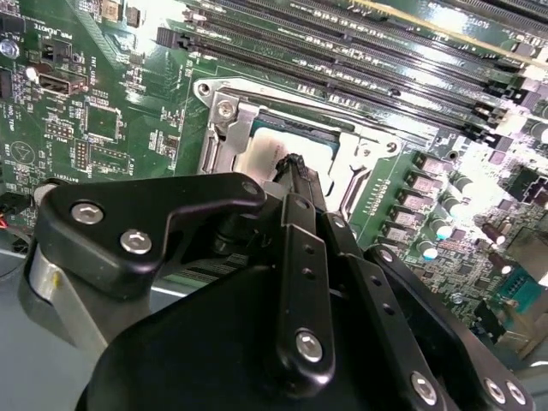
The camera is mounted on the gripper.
Please determine whether the cpu at (270, 157) is closer to the camera than pixel (462, 392). (Y/N)

N

Determine whether pixel (501, 121) is positioned at a distance of less than 7 cm from the camera. (Y/N)

N

Please report the distance between the lens and pixel (110, 255). Roughly is fine.

about 7 cm

Estimate the camera's range to pixel (50, 62). Roughly is fine.

about 15 cm

